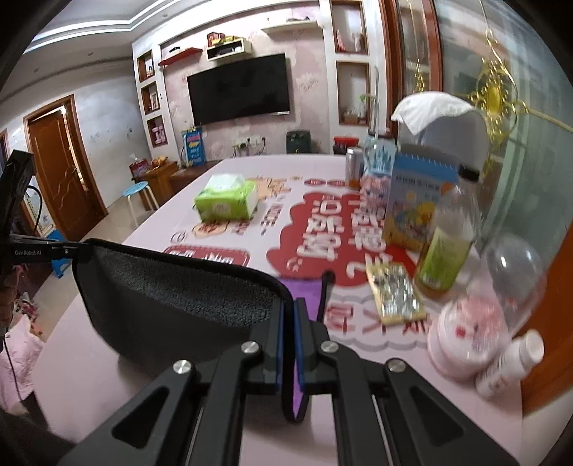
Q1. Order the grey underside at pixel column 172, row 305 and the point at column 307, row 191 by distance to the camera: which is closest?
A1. the grey underside at pixel column 172, row 305

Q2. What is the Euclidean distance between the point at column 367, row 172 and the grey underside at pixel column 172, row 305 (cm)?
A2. 51.8 cm

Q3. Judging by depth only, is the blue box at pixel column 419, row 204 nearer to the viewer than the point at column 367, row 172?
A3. yes

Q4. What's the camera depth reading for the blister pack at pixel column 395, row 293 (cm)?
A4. 29.5 cm

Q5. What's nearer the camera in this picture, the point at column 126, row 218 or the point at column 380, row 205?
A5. the point at column 380, row 205

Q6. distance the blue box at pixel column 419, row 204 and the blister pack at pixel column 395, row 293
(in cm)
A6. 15.7 cm

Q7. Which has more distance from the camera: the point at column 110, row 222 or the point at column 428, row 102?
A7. the point at column 110, row 222

